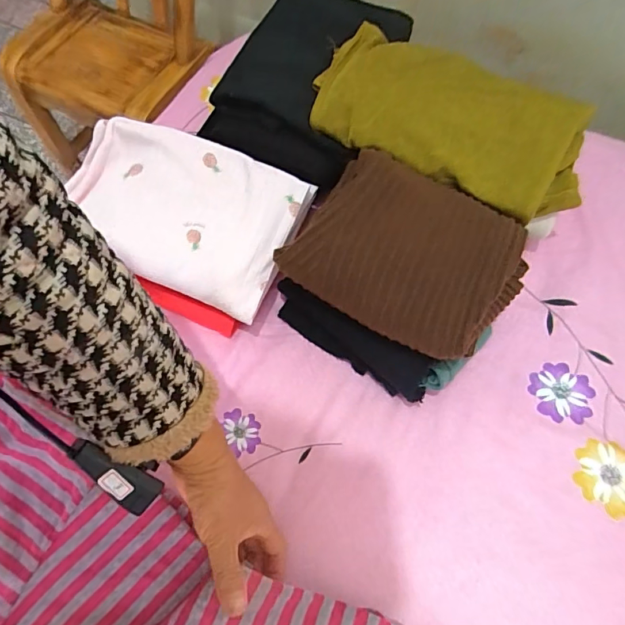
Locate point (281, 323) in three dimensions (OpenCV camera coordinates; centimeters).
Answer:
(-3.5, 1.3, 52.9)

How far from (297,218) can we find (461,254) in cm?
17.8

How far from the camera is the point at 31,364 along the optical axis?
0.27m

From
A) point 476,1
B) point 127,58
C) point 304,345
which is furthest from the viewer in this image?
point 127,58

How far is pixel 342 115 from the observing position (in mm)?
501

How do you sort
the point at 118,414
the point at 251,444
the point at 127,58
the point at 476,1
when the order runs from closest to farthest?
the point at 118,414 < the point at 251,444 < the point at 476,1 < the point at 127,58

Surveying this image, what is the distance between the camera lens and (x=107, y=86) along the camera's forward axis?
3.190ft

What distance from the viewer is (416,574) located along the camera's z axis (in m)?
0.41

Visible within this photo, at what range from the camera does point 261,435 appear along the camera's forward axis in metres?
0.47

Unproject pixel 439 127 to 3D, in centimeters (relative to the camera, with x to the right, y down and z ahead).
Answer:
(13.3, -19.3, 48.2)

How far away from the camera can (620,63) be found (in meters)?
0.81

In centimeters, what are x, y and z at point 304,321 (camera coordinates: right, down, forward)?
(-0.9, 1.1, 51.2)

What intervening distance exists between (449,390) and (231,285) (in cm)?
25.4

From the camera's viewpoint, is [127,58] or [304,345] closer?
[304,345]

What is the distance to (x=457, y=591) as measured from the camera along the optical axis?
40.2 centimetres

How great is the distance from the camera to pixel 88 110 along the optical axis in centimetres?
95.4

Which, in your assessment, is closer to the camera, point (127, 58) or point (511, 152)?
point (511, 152)

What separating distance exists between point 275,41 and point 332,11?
7.3cm

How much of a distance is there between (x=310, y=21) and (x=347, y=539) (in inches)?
21.78

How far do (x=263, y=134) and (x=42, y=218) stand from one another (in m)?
0.34

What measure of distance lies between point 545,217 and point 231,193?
33.8 centimetres

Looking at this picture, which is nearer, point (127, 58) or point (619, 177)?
point (619, 177)

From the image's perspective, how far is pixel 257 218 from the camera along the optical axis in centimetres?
48.9
